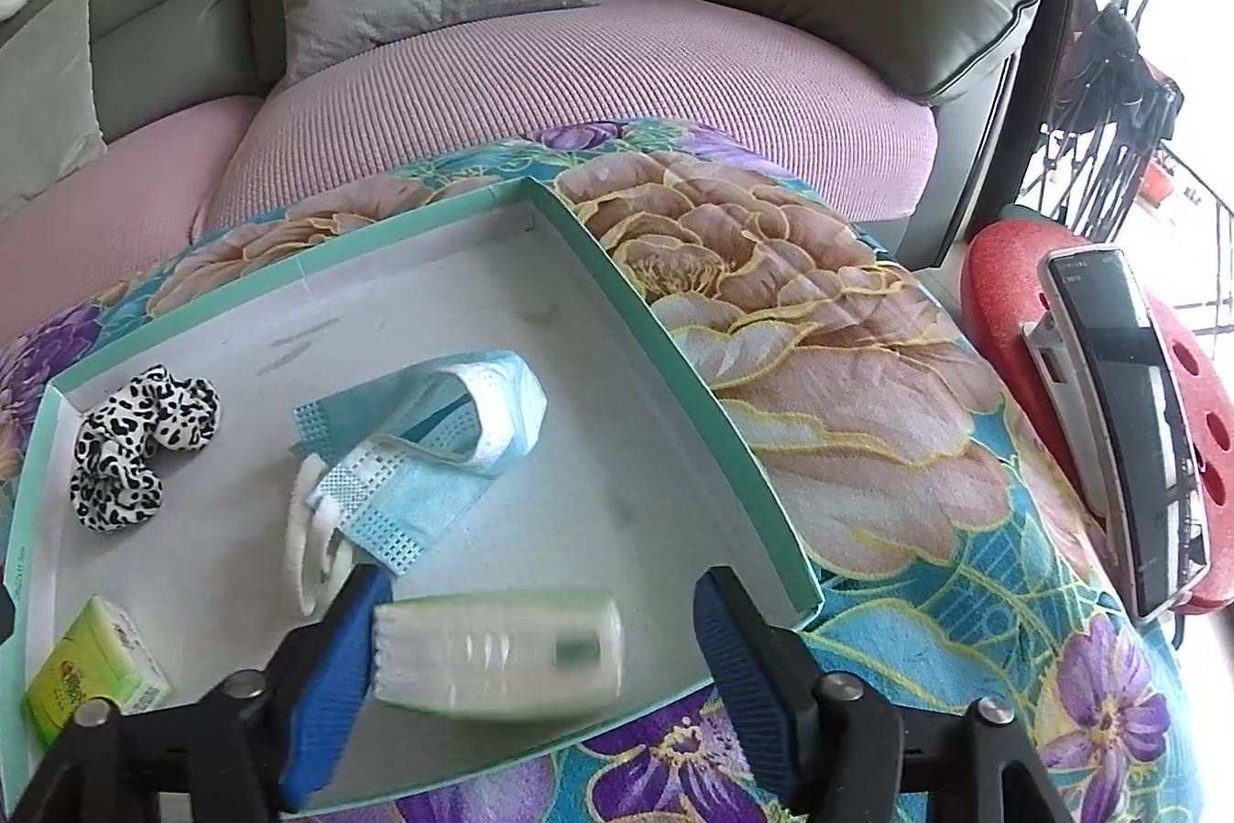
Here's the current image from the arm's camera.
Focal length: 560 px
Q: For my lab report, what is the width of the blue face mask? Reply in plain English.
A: From the image, the width of the blue face mask is estimated at 2.7 inches.
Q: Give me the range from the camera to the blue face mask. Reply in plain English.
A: The distance from the camera to the blue face mask comes out to 5.6 inches.
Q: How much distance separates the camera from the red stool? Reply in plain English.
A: The range from the camera to the red stool is 9.1 inches.
